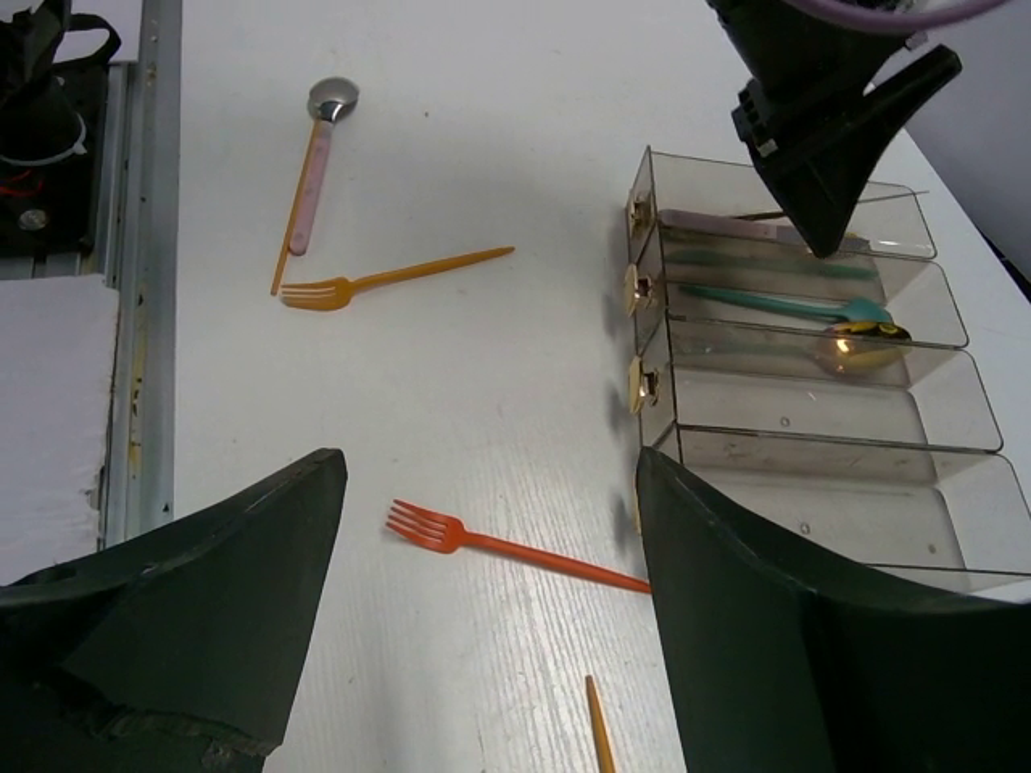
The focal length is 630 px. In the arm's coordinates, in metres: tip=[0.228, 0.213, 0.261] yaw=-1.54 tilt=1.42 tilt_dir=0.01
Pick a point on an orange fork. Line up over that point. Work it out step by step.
Orange fork: pixel (438, 532)
Spot straight below the gripper: (440, 640)
Gap right in the picture ≈ -0.005 m
Gap up in the picture ≈ 0.062 m
Picture right, in the arm's axes = (cos(yaw), sin(yaw)) = (cos(-1.54), sin(-1.54)) = (0.031, -1.000)
Picture up, in the arm's axes = (-sin(yaw), cos(yaw)) = (1.000, 0.031)
Move = gap right × picture right + gap up × picture up = -0.005 × (0.031, -1.000) + 0.062 × (1.000, 0.031) = (0.062, 0.007) m
New position = tip + move = (0.228, 0.213) + (0.062, 0.007) = (0.290, 0.220) m
Distance to move = √(0.062² + 0.007²) = 0.062 m
Lined up before moving (within 0.02 m)? 0.062 ≥ 0.02, so no
